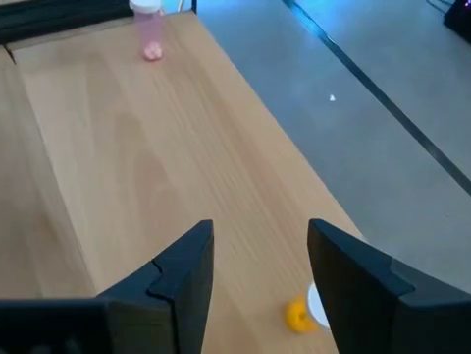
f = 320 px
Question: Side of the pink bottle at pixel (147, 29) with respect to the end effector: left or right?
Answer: left

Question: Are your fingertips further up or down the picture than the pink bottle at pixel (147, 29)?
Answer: down

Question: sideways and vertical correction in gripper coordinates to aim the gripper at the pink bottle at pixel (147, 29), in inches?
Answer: 3.7 to the left, 3.2 up

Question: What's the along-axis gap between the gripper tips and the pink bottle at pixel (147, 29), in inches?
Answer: 9.0

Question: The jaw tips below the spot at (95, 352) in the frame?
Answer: no

